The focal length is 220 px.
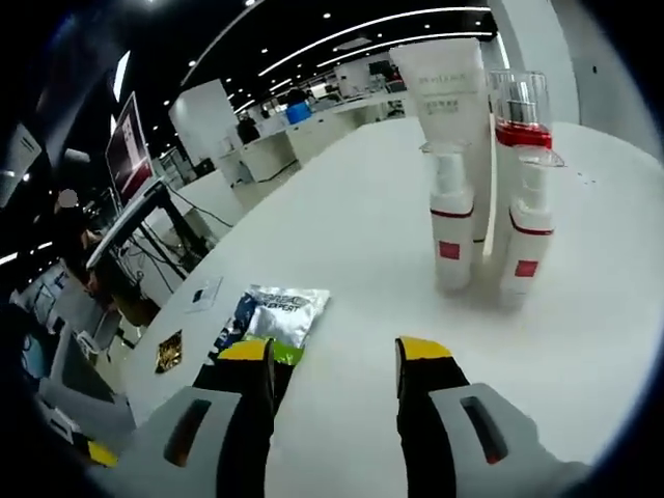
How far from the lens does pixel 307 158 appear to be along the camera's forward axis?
111.19 inches

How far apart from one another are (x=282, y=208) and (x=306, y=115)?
9.182 ft

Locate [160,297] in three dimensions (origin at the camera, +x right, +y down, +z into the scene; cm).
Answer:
(-143.0, 43.2, 135.0)

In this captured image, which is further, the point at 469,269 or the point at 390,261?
the point at 390,261

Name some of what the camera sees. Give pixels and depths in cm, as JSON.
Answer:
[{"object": "small gold packet", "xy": [167, 351], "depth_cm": 21.8}, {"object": "tall white tube", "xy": [448, 99], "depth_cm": 9.8}, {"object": "white table", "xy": [363, 239], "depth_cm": 26.0}]

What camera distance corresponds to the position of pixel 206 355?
0.197 metres

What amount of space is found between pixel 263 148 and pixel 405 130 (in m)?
3.287

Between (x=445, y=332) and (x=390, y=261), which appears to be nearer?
(x=445, y=332)

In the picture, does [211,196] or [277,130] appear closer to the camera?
[211,196]

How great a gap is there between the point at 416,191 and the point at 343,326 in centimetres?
22.3

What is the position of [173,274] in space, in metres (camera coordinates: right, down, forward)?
(-1.303, 0.241, 1.427)

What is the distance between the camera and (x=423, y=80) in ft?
0.324

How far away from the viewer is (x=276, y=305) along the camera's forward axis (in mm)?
222

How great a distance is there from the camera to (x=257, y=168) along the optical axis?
3.427 m

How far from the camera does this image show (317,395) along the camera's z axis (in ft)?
0.447

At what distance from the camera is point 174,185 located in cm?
416.4

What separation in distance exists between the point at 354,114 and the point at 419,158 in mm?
2669

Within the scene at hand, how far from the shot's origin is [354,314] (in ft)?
0.606
